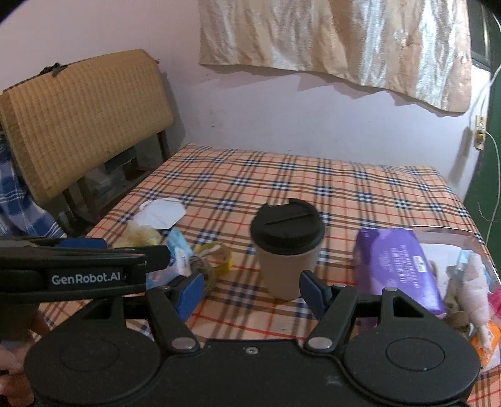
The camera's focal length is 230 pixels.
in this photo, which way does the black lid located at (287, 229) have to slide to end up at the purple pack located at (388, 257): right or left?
right
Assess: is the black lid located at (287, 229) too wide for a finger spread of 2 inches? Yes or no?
yes
